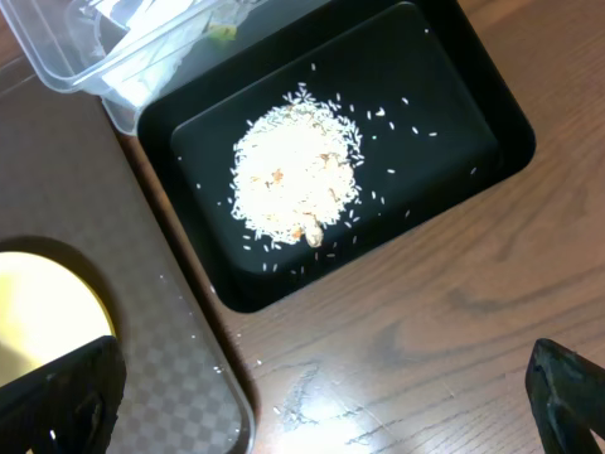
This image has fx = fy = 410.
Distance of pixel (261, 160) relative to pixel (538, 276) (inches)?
9.9 in
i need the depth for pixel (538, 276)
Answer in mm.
328 mm
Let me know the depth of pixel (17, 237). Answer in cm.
38.0 cm
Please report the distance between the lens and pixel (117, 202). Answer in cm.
37.0 cm
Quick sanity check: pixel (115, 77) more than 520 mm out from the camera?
no
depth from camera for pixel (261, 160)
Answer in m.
0.355 m
